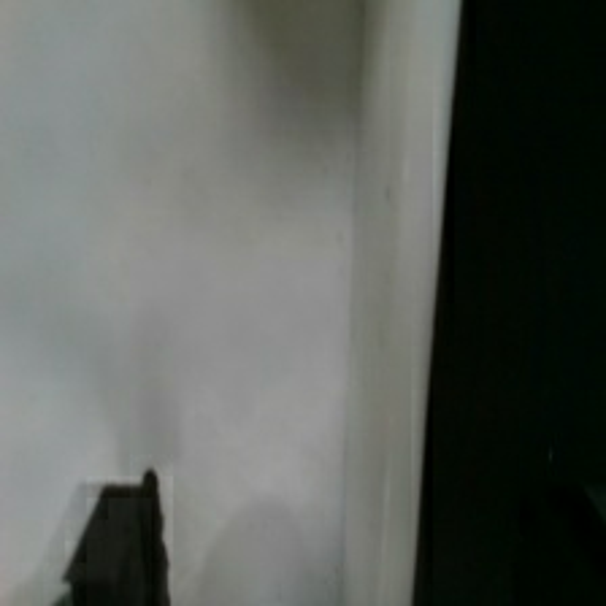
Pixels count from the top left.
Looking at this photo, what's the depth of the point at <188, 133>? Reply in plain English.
I'd estimate 88 mm.
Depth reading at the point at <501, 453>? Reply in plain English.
104 mm, roughly.
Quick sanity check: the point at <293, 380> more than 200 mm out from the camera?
No.
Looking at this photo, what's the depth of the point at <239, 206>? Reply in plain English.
92 mm from the camera.
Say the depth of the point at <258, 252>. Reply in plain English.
The depth is 95 mm.
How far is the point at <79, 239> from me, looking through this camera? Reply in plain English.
The point at <79, 239> sits about 88 mm away.
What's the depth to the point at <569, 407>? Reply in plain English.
I'd say 106 mm.
